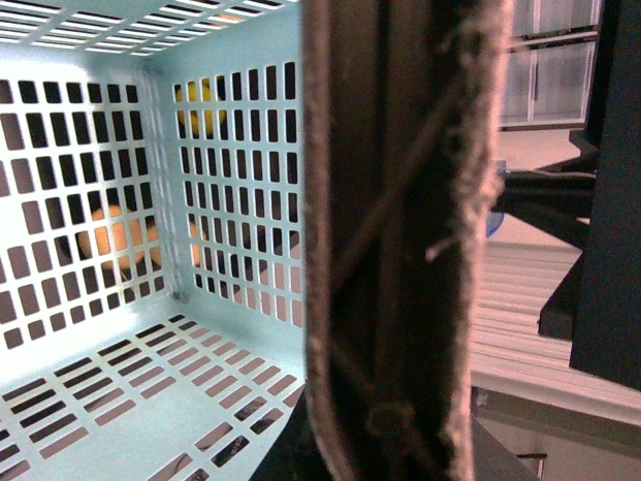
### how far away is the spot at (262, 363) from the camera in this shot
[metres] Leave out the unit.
0.308

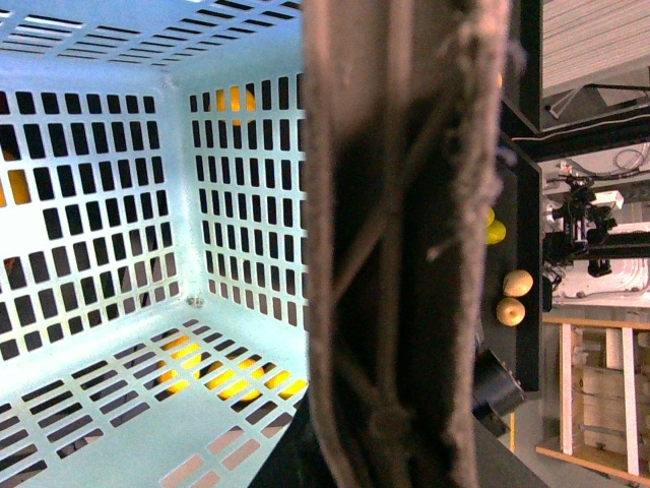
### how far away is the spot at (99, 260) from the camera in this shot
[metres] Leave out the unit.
0.303

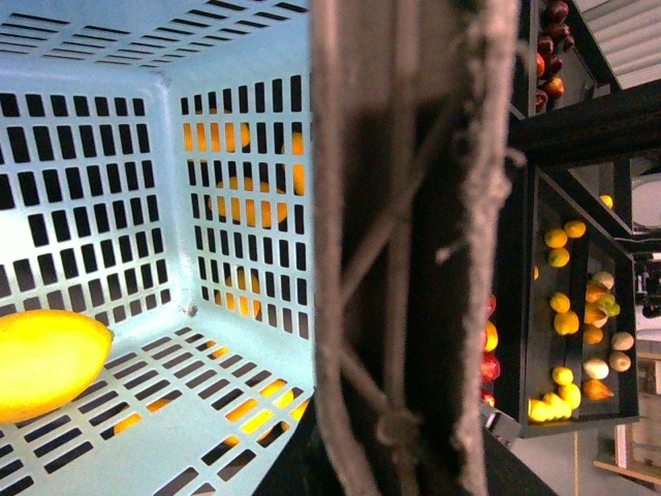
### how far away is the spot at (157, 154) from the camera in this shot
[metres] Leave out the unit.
0.319

